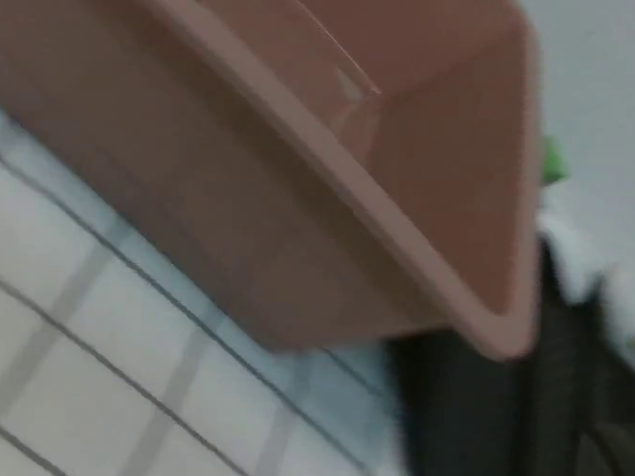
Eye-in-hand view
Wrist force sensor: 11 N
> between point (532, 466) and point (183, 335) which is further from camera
point (532, 466)
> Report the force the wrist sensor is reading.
The wrist force sensor reads 11 N.
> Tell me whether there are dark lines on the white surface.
Yes, there are.
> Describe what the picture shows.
A blurry, tilted view shows part of a brownish-pink open container above a white surface with dark and grey lines, with dark shapes and a bit of green to the right.
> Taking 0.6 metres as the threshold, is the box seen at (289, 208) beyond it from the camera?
no
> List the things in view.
A brownish-pink open container, a white surface with lines, some dark shapes, a whitish blurry object and a small green patch are in view.
